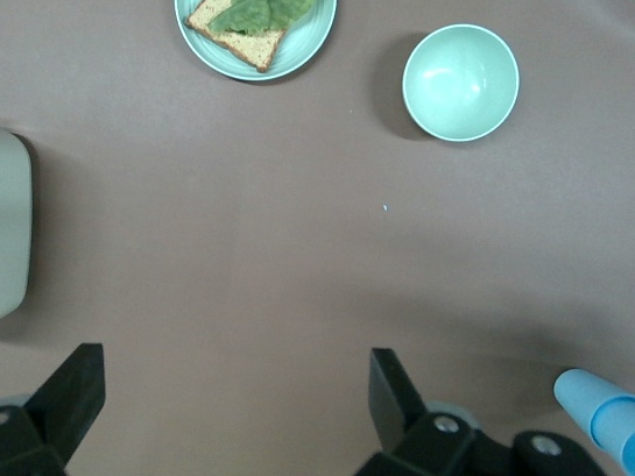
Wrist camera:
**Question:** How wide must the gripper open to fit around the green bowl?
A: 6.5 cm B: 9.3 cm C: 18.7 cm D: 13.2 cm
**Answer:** D: 13.2 cm

